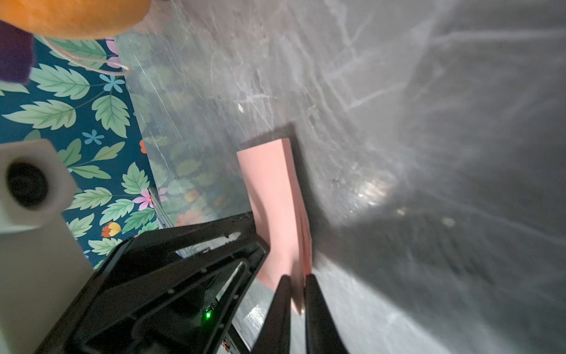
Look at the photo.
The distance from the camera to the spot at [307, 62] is 3.0 inches.
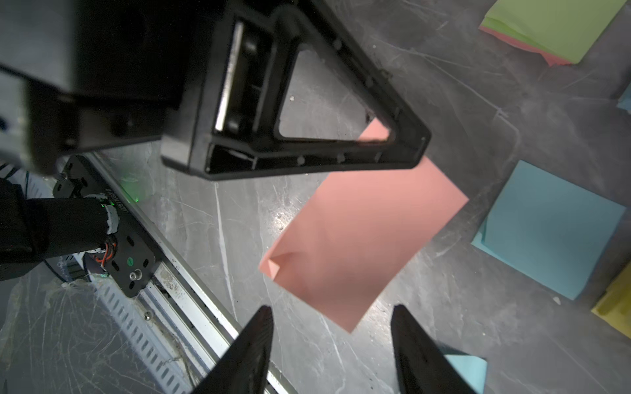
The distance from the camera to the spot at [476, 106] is 7.5 inches.
